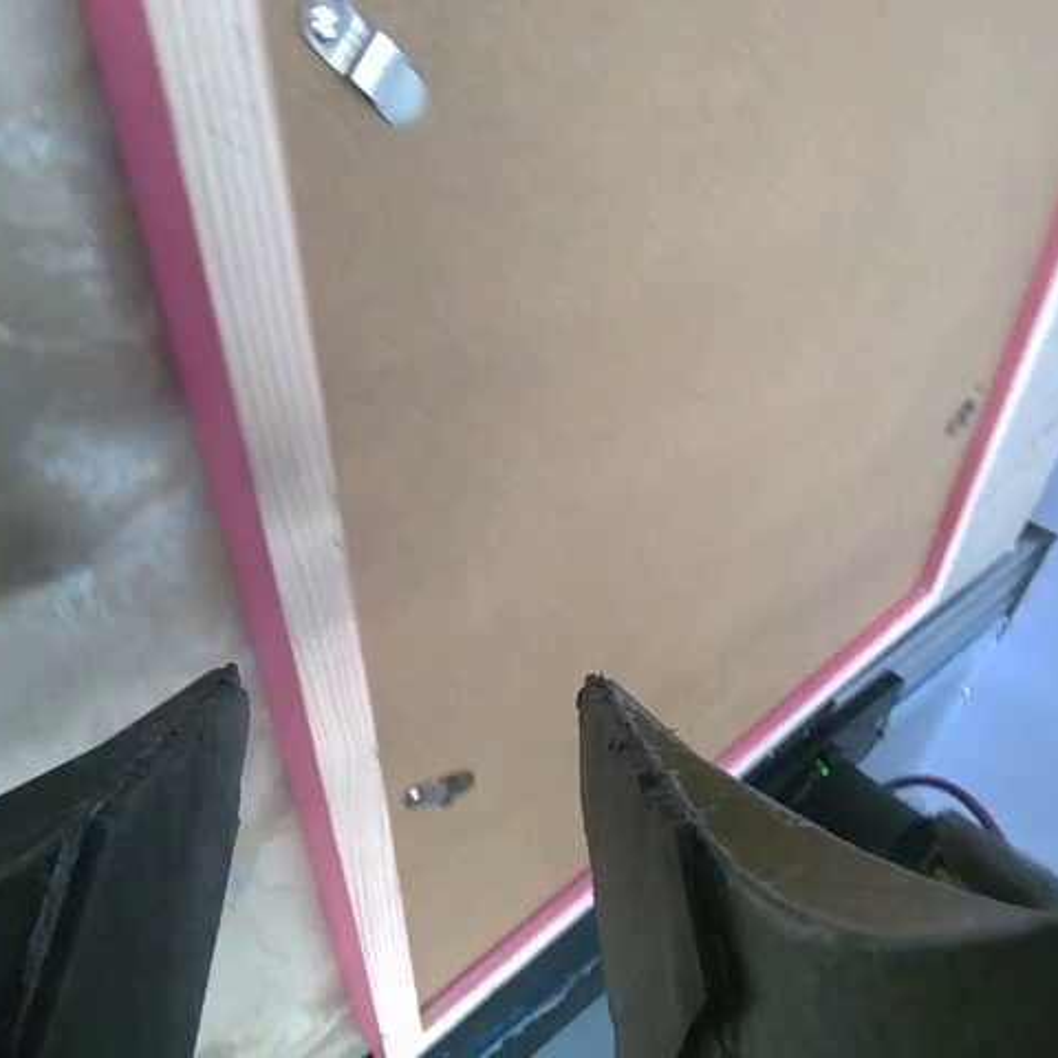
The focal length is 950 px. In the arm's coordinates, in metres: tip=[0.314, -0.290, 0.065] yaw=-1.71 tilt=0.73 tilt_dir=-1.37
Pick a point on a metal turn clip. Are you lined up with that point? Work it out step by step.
Metal turn clip: pixel (389, 67)
Going straight down, the gripper lands at: (298, 592)
Error right in the picture ≈ 0.024 m
Error up in the picture ≈ 0.083 m
Picture right, in the arm's axes = (cos(yaw), sin(yaw)) = (cos(-1.71), sin(-1.71)) = (-0.139, -0.990)
Picture up, in the arm's axes = (-sin(yaw), cos(yaw)) = (0.990, -0.139)
Move = error right × picture right + error up × picture up = 0.024 × (-0.139, -0.990) + 0.083 × (0.990, -0.139) = (0.079, -0.035) m
New position = tip + move = (0.314, -0.290) + (0.079, -0.035) = (0.393, -0.325) m
Length of the move = √(0.079² + (-0.035)²) = 0.086 m
Lined up (within 0.02 m)? 0.086 ≥ 0.02, so no
